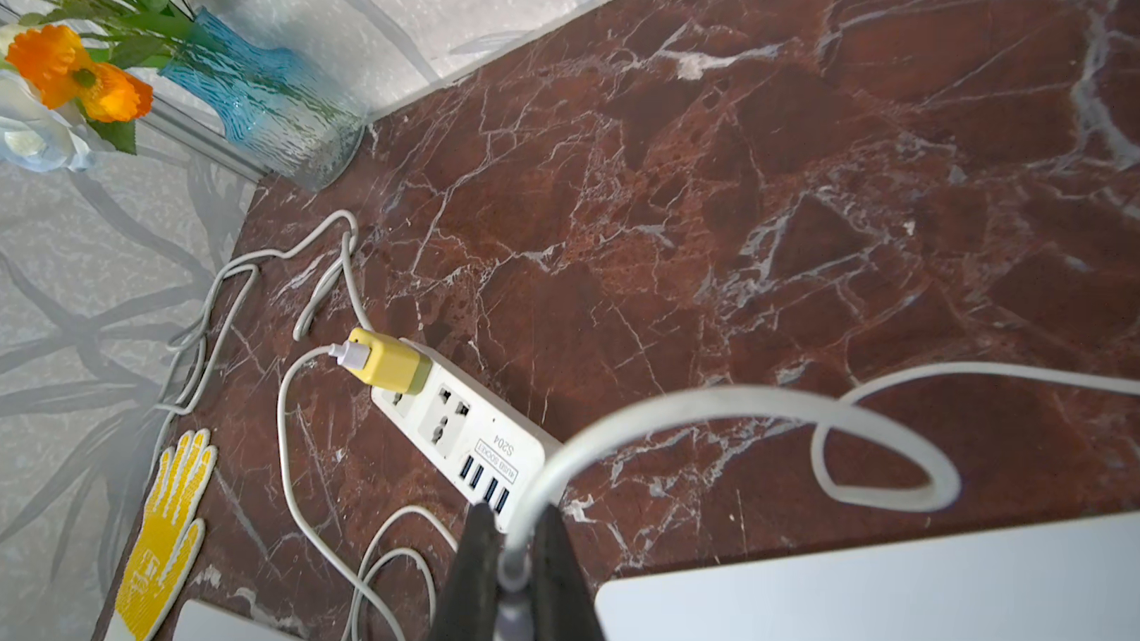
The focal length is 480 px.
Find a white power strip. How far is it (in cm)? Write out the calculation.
Position in the image: (481, 443)
Edge pixels: (432, 463), (488, 390)
Size in the image = √((488 - 432)² + (463 - 390)²) = 92 px
Actual size ≈ 5.5 cm
Distance = focal length × actual size / size in the image = 480 × 5.5 / 92 = 28.7 cm
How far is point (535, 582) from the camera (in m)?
0.07
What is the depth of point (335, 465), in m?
0.40
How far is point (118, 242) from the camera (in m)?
0.64
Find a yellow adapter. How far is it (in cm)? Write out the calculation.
Position in the image: (378, 358)
Edge pixels: (332, 345), (426, 376)
Size in the image = √((426 - 332)² + (376 - 345)²) = 99 px
Actual size ≈ 6.6 cm
Distance = focal length × actual size / size in the image = 480 × 6.6 / 99 = 32.0 cm
